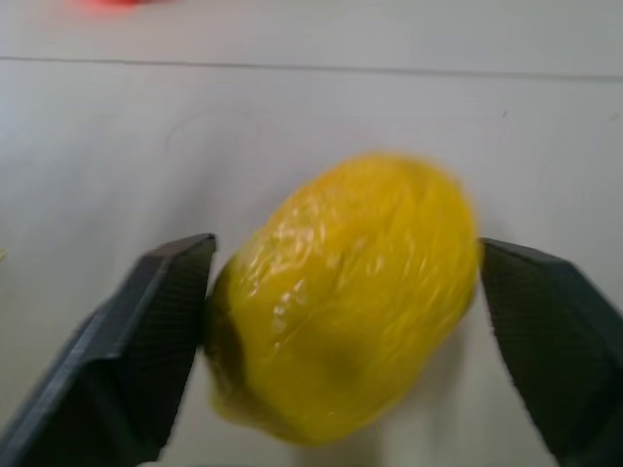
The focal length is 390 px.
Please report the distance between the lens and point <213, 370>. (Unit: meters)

~0.077m

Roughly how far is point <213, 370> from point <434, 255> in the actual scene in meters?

~0.050m

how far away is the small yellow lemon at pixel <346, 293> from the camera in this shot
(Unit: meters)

~0.073m

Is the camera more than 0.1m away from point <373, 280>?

no

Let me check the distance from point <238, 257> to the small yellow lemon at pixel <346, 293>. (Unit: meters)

~0.025m

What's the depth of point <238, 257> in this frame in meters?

~0.082m

